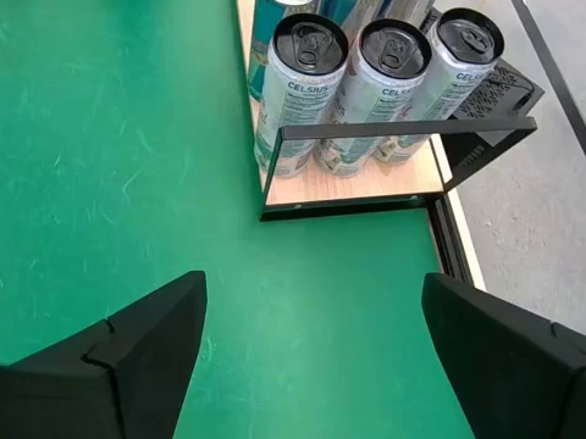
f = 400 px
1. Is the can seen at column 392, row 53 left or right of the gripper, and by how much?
I'd say 0.070 m to the right.
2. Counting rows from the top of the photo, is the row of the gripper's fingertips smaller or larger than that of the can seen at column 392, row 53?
The row number is larger for the gripper's fingertips.
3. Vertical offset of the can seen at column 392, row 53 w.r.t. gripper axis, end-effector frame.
About 0.070 m up.
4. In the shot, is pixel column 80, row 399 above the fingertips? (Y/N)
N.
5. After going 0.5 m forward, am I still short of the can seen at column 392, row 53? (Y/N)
N
